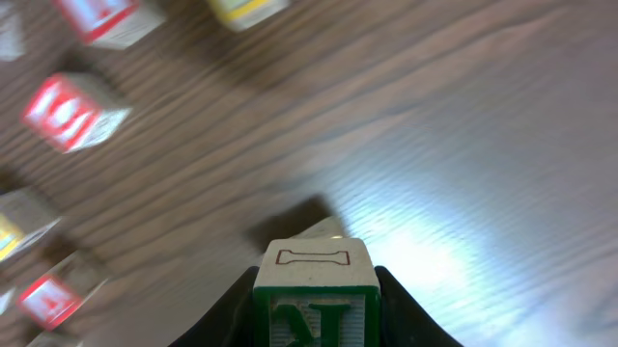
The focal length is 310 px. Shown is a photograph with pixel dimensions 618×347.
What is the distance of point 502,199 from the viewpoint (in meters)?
0.211

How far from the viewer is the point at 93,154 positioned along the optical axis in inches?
7.99

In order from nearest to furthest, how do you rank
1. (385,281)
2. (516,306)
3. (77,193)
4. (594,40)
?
1. (385,281)
2. (594,40)
3. (77,193)
4. (516,306)

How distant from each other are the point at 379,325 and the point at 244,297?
0.104ft

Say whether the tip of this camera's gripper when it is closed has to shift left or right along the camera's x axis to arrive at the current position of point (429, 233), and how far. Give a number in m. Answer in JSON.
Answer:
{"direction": "right", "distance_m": 0.083}

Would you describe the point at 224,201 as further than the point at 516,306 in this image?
No

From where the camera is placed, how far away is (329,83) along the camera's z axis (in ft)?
0.624

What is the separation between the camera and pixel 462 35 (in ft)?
0.597

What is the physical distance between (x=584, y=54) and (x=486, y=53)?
0.193 feet

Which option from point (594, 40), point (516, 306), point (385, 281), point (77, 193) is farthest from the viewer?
point (516, 306)

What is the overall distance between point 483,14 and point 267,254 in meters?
0.184

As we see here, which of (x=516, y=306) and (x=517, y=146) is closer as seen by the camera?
(x=517, y=146)

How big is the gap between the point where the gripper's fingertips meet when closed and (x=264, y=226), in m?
0.126

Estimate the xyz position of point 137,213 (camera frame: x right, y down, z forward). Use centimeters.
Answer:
(-12.0, 2.7, 21.5)

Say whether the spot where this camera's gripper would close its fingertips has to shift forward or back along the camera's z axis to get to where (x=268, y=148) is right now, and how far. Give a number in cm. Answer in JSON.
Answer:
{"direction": "forward", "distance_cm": 10.6}

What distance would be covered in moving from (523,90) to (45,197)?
12.58 inches

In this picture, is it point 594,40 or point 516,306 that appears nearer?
point 594,40

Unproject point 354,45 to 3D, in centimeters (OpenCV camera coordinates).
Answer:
(2.6, -7.5, 18.4)

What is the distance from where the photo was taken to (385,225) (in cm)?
21.7

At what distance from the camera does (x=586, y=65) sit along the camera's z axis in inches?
7.35

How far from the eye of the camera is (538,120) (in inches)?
7.73

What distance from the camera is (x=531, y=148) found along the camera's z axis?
0.201m

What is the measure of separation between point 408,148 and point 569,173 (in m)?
0.110

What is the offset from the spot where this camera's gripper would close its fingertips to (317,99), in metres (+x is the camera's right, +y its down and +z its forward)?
(0.005, -0.079, 0.098)

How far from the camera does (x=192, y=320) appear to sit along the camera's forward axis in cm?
24.1

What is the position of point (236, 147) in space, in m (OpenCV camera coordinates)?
(-0.048, -0.017, 0.202)

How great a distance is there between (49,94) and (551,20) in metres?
0.281
